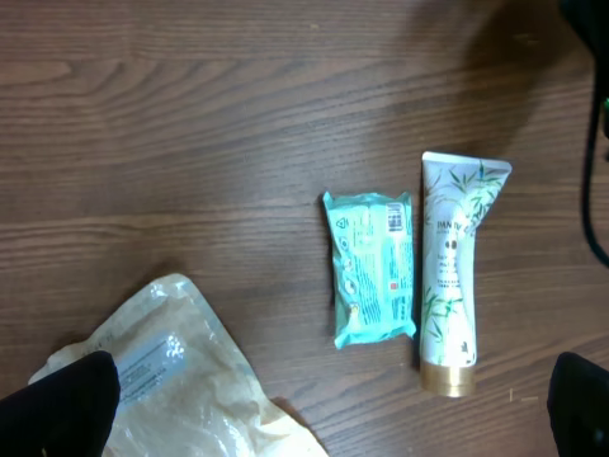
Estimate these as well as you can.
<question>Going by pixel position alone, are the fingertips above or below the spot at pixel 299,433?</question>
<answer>above</answer>
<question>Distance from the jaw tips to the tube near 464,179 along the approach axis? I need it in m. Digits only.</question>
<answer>0.27</answer>
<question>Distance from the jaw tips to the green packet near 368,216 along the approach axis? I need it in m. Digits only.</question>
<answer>0.25</answer>
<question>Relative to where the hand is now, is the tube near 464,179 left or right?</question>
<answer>right</answer>
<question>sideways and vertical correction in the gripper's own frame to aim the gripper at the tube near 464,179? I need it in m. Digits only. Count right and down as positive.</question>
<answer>(+0.12, +0.05)</answer>
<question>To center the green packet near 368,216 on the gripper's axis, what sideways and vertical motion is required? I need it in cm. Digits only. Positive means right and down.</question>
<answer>(+3, +7)</answer>
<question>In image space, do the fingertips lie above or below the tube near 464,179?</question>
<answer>below</answer>
